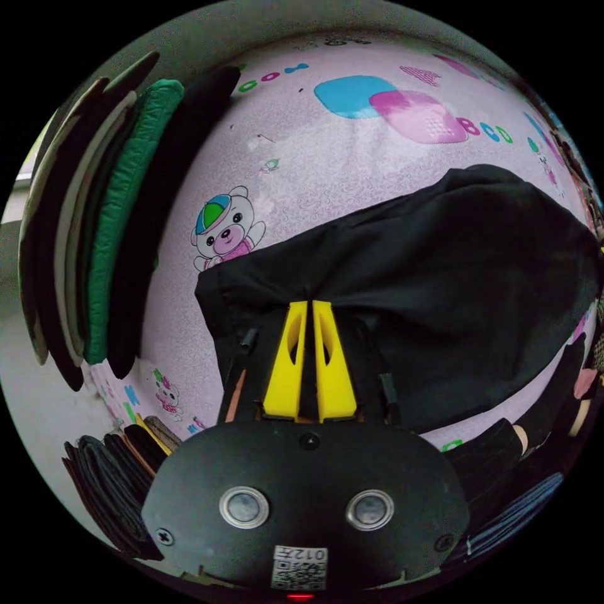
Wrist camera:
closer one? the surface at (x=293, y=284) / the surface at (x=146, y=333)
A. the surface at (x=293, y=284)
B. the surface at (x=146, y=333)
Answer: A.
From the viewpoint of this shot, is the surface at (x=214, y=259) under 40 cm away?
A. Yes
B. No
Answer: A.
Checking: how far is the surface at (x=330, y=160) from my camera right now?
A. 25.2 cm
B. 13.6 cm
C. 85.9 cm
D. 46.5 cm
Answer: B.
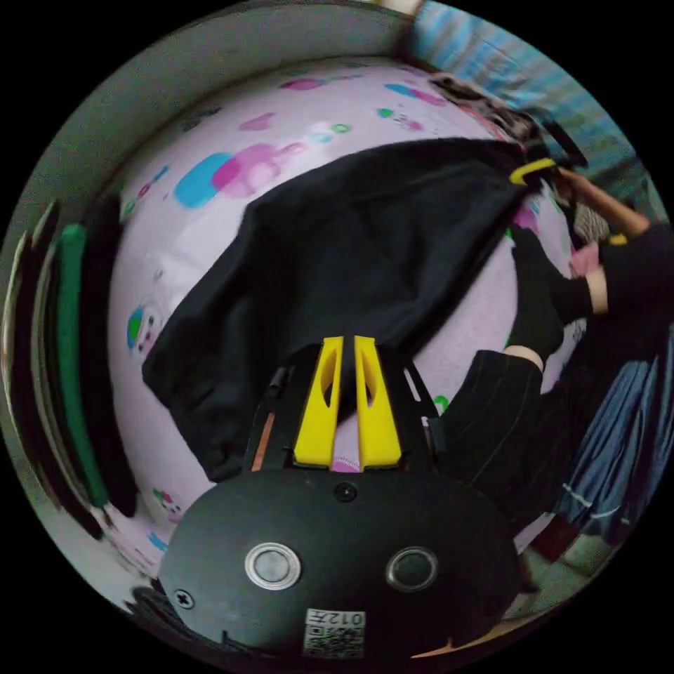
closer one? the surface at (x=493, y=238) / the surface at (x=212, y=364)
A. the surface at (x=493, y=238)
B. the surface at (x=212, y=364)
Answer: B.
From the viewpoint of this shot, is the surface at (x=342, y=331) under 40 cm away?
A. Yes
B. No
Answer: A.
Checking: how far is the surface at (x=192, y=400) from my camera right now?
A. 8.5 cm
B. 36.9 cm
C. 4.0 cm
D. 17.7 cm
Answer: D.
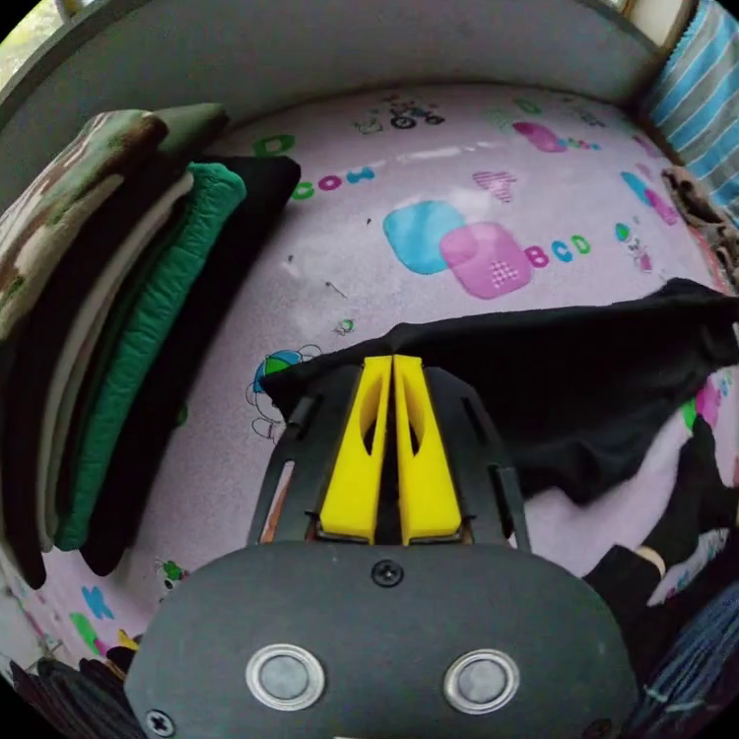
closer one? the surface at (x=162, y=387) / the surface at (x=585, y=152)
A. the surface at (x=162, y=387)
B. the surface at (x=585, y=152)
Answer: A.
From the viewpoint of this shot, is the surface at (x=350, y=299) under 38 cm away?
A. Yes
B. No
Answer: A.
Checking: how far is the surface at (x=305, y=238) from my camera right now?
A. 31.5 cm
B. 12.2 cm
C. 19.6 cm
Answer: A.
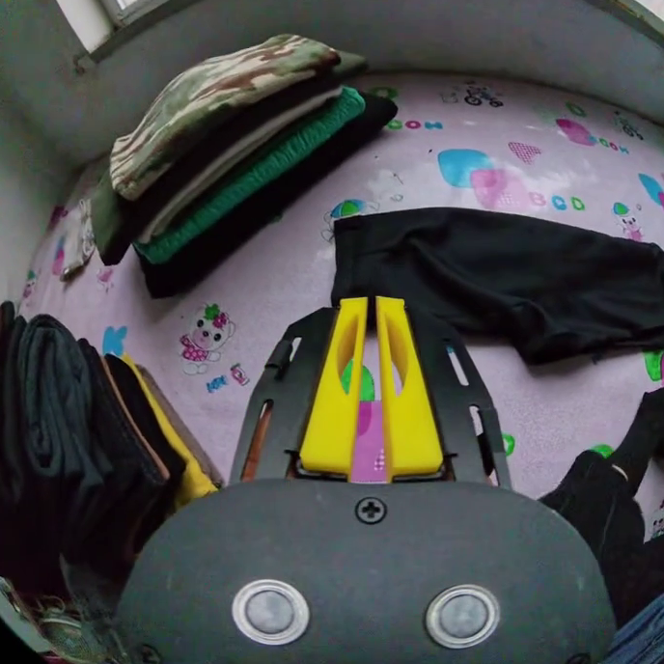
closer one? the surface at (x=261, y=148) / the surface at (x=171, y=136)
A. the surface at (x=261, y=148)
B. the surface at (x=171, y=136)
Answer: B.
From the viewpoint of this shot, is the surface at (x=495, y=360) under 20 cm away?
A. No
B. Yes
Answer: A.
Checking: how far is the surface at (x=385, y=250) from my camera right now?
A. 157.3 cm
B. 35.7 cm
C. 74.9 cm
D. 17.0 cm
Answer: B.
